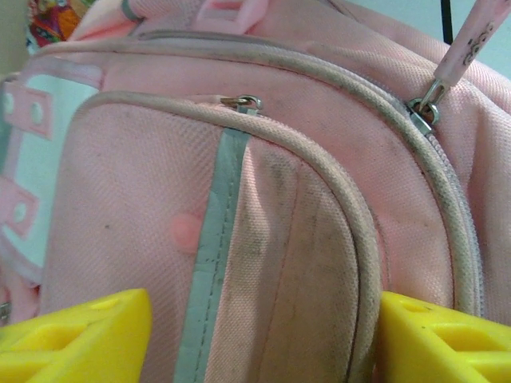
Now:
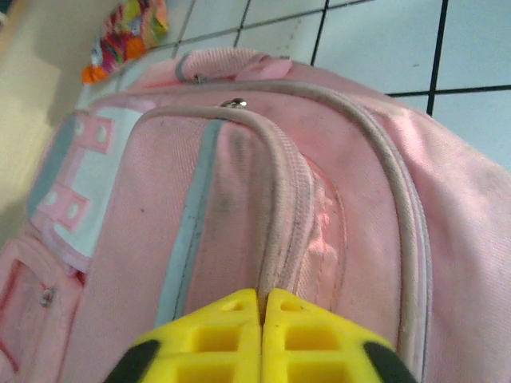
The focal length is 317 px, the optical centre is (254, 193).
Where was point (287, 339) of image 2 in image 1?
on the gripper
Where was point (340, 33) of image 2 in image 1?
out of view
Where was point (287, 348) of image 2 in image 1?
on the gripper
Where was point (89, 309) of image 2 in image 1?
hidden
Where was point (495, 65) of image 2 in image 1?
out of view
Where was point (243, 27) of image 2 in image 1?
out of view
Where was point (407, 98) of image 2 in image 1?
out of view
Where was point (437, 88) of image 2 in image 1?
out of view
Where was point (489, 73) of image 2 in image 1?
out of view
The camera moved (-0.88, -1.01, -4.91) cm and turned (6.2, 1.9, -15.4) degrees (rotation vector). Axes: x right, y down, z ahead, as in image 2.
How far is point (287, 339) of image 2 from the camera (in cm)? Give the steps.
Match in image 1: it moves with the camera, so can't triangulate
Depth by eye: about 6.8 cm
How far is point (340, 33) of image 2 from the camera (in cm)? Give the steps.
Match in image 1: out of view, so can't triangulate
Depth by eye: about 27.9 cm
